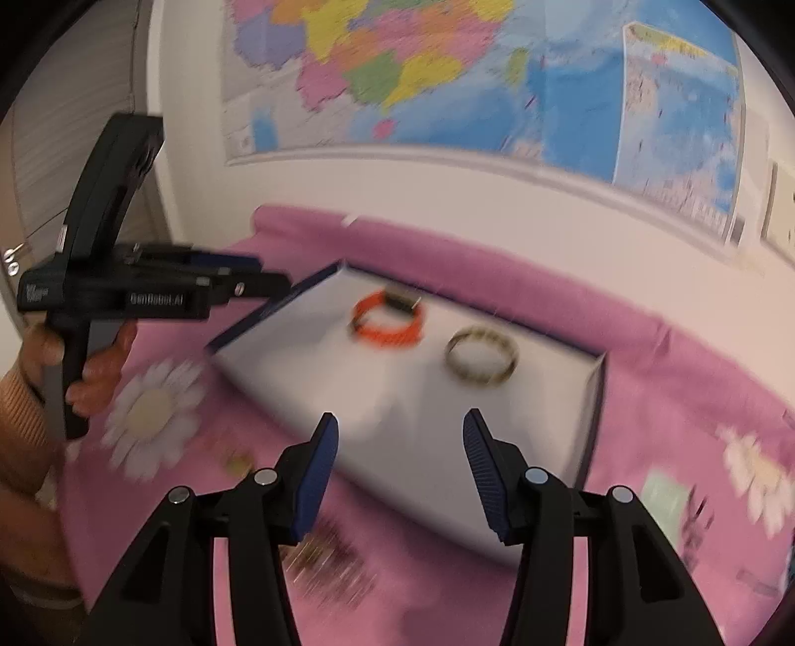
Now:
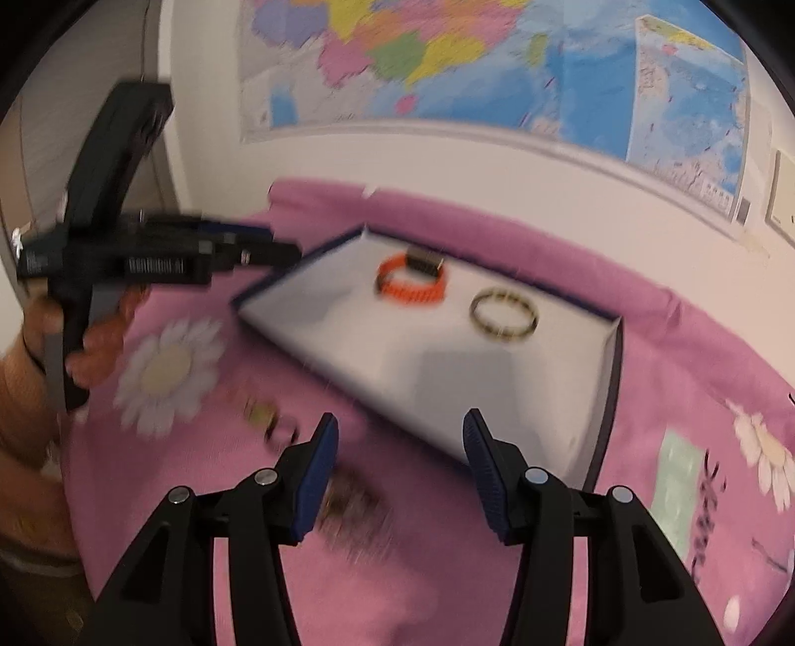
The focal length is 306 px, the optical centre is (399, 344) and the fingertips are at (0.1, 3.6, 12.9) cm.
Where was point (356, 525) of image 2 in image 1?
[327, 579]
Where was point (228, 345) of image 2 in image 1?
[207, 391]
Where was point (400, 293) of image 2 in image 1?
[375, 336]
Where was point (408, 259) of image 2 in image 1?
[386, 296]
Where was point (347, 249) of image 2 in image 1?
[325, 287]
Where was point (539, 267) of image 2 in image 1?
[521, 302]
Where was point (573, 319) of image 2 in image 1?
[554, 357]
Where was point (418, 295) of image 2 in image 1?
[394, 337]
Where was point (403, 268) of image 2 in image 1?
[380, 307]
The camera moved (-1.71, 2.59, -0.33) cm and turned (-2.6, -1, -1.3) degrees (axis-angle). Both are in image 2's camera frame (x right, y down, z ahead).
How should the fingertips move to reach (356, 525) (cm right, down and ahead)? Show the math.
In image 1: (327, 579)
Lens distortion: too large to triangulate
Estimated depth: about 14.1 cm
Right of the camera: about -2.3 cm
Down from the camera: about 9.7 cm
From the fingertips = (right, down, depth) - fingertips = (-2.3, 9.7, 14.1) - (0.1, 3.6, 12.9) = (-2.4, 6.1, 1.2) cm
Between the fingers? no
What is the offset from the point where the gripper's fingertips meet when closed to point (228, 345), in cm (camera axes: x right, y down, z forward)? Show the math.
In image 1: (207, 391)
Lens distortion: too large to triangulate
Estimated depth: about 24.1 cm
Right of the camera: about -15.2 cm
Down from the camera: about 0.1 cm
From the fingertips = (right, down, depth) - fingertips = (-15.2, 0.1, 24.1) - (0.1, 3.6, 12.9) = (-15.3, -3.5, 11.2) cm
Between the fingers? no
